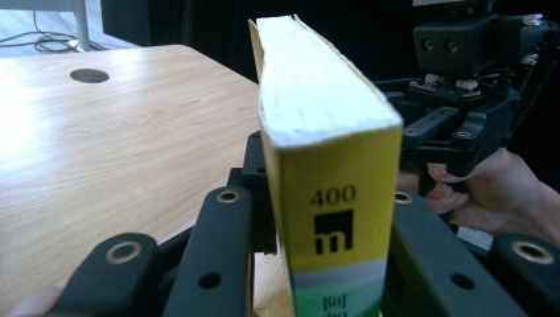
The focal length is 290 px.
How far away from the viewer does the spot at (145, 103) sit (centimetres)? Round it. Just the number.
41
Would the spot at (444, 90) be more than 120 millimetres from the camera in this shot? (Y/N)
Y.
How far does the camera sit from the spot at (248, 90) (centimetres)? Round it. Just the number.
54
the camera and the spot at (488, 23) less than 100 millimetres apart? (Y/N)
N.
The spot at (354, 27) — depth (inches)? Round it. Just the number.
45
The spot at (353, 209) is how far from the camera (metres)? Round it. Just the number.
0.05
